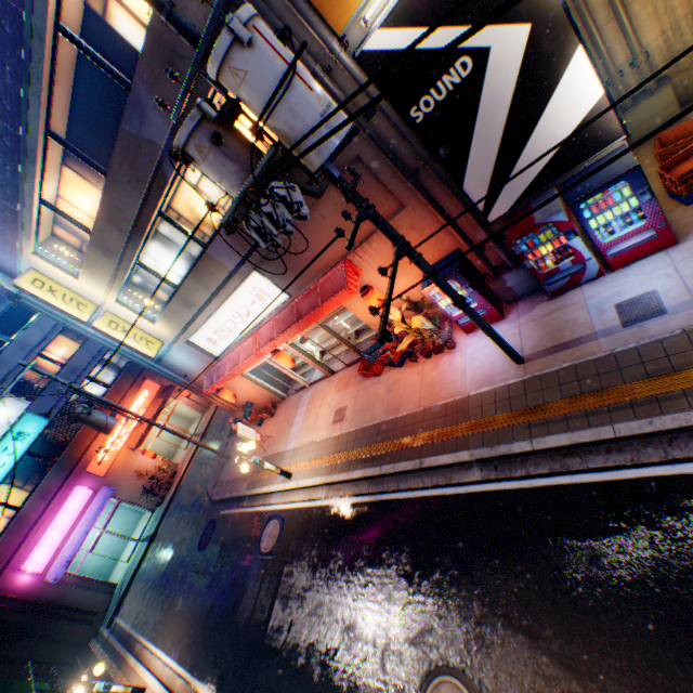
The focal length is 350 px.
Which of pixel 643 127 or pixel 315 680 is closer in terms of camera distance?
pixel 315 680

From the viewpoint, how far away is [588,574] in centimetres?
525

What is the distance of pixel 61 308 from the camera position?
523 inches

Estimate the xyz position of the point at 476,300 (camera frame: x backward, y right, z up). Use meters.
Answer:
(-8.84, 3.33, 1.17)

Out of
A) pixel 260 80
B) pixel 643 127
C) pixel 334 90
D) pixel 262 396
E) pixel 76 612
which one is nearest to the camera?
pixel 260 80

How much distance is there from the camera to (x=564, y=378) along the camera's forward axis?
7.01m

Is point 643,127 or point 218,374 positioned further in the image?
point 218,374

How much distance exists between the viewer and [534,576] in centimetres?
575

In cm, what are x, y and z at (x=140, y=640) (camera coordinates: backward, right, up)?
(-1532, -912, -1300)

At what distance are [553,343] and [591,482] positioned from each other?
2978 mm

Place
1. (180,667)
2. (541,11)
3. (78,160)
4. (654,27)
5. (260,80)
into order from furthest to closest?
(180,667) > (78,160) > (654,27) > (541,11) > (260,80)

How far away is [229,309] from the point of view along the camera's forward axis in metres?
13.0

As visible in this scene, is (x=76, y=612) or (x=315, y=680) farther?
(x=76, y=612)

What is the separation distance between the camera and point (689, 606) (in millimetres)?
4363

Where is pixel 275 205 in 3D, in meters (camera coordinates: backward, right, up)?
(-4.31, -0.88, 1.76)

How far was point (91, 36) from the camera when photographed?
25.7 ft

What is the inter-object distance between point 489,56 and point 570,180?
285cm

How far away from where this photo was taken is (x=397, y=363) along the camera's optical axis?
11352 millimetres

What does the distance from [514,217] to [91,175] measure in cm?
1221

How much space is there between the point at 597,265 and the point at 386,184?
4926mm

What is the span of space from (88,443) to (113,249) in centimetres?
1706

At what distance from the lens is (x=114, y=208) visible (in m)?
10.2

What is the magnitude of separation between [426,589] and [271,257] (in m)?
9.38
